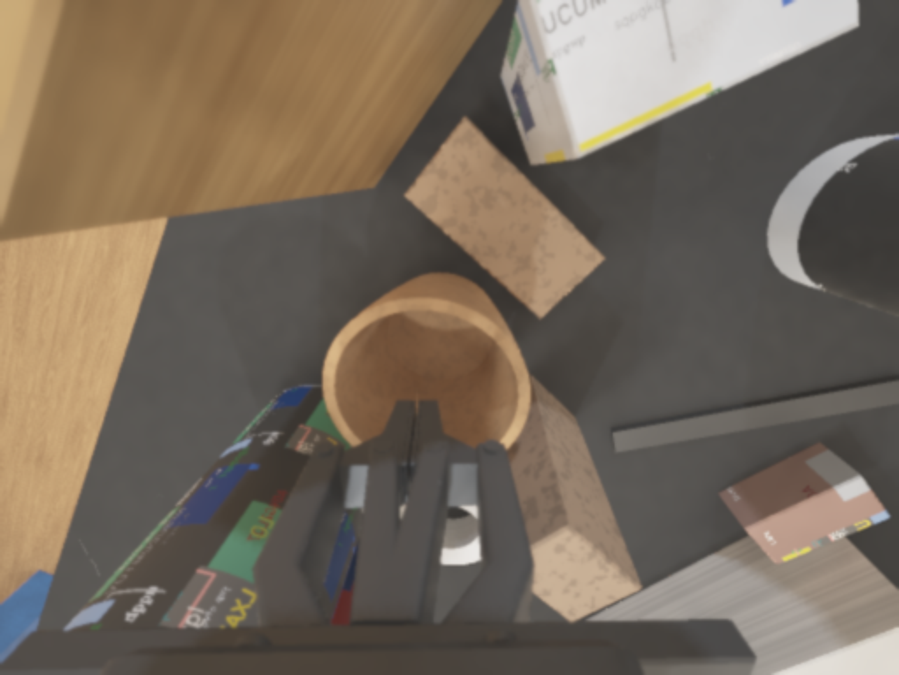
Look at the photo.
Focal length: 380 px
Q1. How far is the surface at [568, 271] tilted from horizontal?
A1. 0 degrees.

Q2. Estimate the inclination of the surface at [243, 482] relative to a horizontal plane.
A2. 90 degrees.

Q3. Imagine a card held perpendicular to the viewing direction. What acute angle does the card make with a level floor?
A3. 24 degrees.

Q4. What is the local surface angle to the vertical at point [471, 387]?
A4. 8 degrees.

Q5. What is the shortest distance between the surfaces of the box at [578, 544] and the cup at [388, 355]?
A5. 1.2 cm.

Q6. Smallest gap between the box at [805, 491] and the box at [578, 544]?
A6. 9.0 cm.

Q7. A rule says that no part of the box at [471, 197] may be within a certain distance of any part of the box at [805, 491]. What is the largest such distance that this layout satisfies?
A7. 14.4 cm.

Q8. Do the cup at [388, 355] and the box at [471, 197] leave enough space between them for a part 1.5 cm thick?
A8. Nope.

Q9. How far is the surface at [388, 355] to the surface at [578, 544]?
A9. 10.0 cm.

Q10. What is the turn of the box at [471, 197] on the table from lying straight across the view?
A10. 41 degrees.

